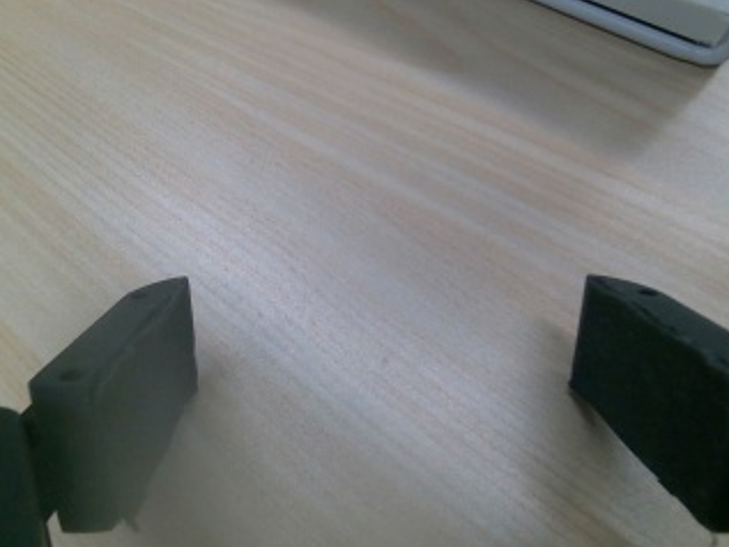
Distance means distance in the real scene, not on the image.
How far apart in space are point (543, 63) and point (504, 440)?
111mm

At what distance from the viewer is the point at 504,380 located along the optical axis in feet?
0.349

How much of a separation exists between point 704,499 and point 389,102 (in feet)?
0.378

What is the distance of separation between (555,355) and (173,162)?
0.106m

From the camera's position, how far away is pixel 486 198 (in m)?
0.128

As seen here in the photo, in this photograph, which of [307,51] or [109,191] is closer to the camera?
[109,191]

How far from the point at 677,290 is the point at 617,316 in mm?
50

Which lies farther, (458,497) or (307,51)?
(307,51)

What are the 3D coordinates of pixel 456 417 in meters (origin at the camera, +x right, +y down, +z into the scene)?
(0.019, 0.029, 0.103)

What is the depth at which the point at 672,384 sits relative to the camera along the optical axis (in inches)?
2.74

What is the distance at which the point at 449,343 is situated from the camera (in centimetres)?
11.0

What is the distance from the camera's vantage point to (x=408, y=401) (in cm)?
10.4

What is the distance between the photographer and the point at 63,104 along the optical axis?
142 mm

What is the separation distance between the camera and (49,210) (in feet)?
0.410

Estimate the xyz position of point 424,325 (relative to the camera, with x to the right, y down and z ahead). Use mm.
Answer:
(13, 11, 112)

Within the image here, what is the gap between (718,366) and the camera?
2.46 inches

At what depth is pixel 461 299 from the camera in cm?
11.5

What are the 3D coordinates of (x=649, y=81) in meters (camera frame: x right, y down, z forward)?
(0.082, -0.055, 0.148)

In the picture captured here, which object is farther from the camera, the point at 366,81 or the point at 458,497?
the point at 366,81

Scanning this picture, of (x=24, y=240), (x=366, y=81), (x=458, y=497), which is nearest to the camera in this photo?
(x=458, y=497)

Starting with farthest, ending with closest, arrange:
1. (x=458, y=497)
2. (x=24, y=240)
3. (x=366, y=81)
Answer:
(x=366, y=81) → (x=24, y=240) → (x=458, y=497)

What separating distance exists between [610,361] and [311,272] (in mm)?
65

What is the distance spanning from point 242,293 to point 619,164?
0.102m
